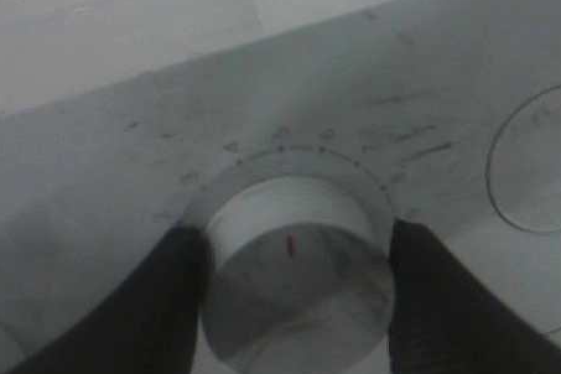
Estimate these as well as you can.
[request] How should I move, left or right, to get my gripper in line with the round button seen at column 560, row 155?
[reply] right
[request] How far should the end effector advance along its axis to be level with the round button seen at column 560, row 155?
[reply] approx. 2.1 centimetres
